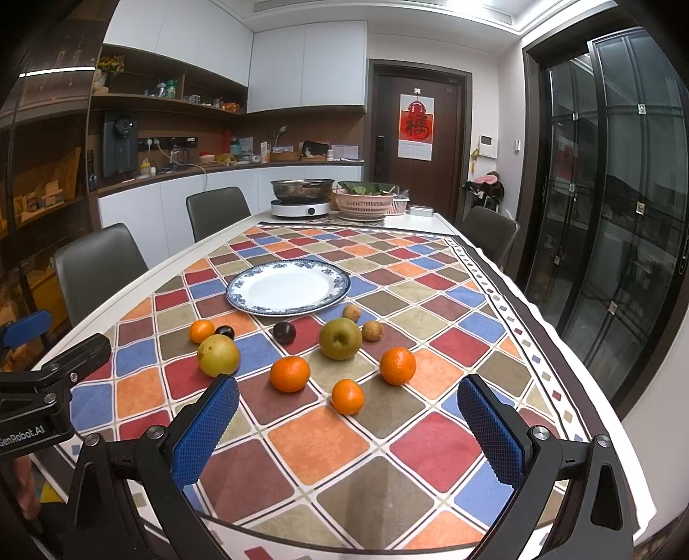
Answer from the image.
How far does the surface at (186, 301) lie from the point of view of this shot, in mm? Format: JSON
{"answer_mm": 412}
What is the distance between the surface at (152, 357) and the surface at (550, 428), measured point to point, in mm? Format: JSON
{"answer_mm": 493}
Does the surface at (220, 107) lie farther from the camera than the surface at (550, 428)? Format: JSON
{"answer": true}
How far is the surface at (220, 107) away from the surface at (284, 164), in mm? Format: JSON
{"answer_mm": 862}
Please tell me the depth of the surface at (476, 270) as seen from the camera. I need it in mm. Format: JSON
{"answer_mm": 591}
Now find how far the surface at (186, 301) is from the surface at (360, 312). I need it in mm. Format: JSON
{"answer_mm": 308}
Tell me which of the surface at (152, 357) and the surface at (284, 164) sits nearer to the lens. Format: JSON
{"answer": "surface at (152, 357)"}
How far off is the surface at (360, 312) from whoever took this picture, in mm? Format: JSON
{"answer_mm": 376}
